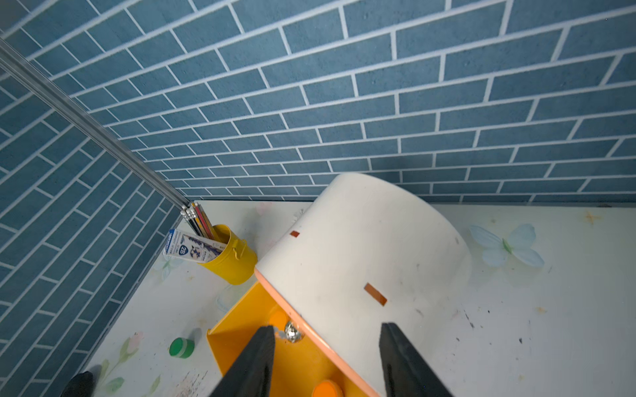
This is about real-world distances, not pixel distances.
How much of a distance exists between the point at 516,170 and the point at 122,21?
2.404 feet

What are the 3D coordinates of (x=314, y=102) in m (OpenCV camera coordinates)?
(-0.012, -0.174, 0.403)

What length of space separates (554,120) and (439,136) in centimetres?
15.4

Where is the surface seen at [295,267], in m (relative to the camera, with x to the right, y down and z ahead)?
(-0.027, 0.060, 0.231)

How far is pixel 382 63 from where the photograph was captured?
329 millimetres

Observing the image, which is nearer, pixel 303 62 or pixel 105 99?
pixel 303 62

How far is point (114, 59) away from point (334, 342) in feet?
1.98

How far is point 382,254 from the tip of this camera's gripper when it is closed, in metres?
0.14

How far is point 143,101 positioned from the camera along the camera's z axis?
499 millimetres

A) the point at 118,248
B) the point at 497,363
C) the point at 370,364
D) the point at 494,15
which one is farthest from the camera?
the point at 118,248

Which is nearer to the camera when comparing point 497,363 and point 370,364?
point 370,364

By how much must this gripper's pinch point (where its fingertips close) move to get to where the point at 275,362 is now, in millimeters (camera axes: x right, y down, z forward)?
(-68, 164, 231)

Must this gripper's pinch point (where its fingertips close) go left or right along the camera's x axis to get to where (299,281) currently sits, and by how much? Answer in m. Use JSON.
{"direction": "left", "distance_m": 0.022}

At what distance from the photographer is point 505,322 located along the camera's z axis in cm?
35.8

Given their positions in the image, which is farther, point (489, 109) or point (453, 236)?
point (489, 109)

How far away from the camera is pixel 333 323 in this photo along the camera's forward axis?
7.70 inches

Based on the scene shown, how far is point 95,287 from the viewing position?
2.034 feet

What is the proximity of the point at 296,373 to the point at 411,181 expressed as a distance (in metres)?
0.41

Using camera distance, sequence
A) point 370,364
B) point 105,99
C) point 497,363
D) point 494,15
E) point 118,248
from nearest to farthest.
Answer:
point 370,364 → point 494,15 → point 497,363 → point 105,99 → point 118,248

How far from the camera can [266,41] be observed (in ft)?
1.12

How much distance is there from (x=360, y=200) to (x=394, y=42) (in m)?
0.22

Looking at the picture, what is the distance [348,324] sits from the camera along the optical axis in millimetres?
195

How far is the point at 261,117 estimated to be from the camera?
0.45 m

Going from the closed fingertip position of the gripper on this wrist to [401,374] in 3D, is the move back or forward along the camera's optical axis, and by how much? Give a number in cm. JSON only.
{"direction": "back", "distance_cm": 2.5}

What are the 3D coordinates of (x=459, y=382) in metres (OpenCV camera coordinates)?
(0.208, 0.247, 0.334)

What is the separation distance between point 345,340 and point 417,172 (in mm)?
386

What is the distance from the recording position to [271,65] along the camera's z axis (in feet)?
1.21
